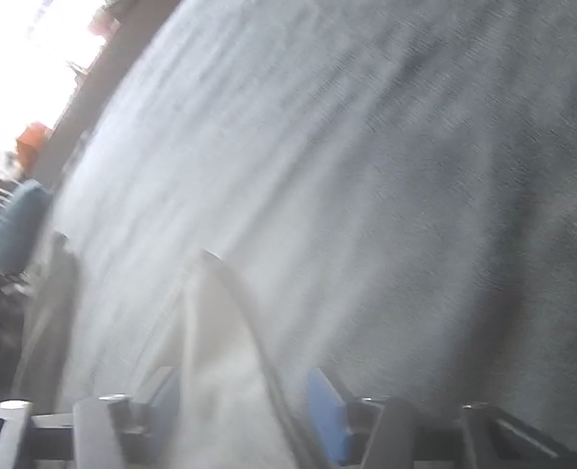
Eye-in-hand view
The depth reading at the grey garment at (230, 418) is two hundred twenty-four millimetres.
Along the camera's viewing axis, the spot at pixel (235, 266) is three hundred five millimetres out.
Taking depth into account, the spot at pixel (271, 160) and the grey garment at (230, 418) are one hundred ninety-two millimetres apart.
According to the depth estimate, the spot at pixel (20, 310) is seven hundred forty-five millimetres from the camera.
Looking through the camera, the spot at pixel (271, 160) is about three hundred forty-one millimetres away.
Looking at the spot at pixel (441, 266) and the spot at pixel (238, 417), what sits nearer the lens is the spot at pixel (441, 266).
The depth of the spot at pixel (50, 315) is six hundred sixteen millimetres.
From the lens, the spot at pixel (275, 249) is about two hundred eighty millimetres away.
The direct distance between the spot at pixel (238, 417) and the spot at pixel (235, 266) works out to one hundred eleven millimetres.
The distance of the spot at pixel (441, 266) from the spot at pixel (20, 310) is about eight hundred nine millimetres.
